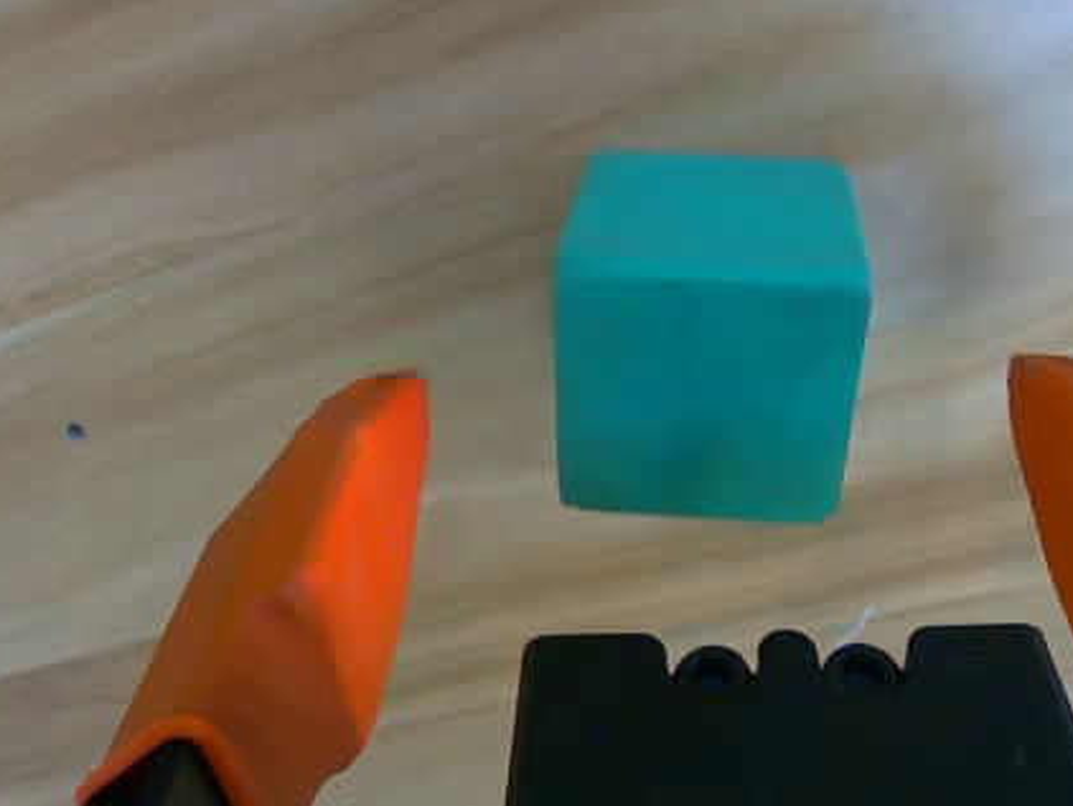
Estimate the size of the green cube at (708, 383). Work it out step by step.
Physical size: about 5.5 cm
Edge pixels: (703, 517), (717, 156)
Apparent size = sqrt((717 - 703)^2 + (517 - 156)^2) = 361 px
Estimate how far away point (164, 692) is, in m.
0.084
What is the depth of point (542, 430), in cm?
18.9
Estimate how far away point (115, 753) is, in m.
0.079
